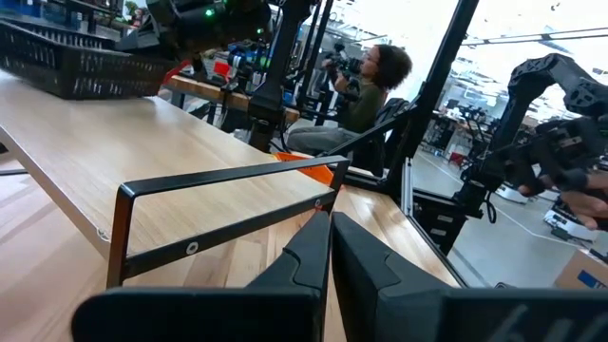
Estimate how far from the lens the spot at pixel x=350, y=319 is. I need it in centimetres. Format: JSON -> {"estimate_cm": 8}
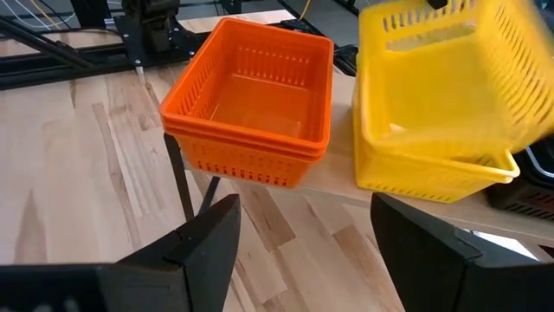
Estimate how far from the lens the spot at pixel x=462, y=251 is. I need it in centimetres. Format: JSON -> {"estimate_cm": 6}
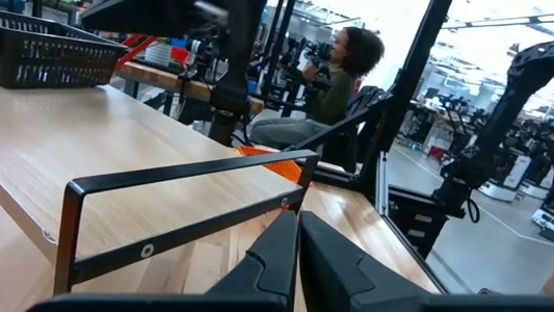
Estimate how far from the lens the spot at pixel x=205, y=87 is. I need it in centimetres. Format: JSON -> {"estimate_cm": 172}
